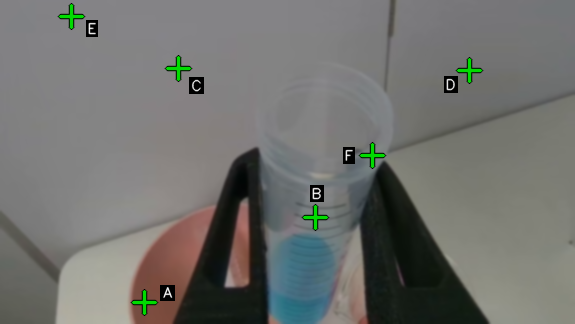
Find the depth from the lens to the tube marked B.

108 mm.

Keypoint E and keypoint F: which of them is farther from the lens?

Keypoint E.

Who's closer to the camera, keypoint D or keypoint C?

Keypoint C.

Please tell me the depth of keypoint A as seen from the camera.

319 mm.

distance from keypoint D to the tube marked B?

408 mm.

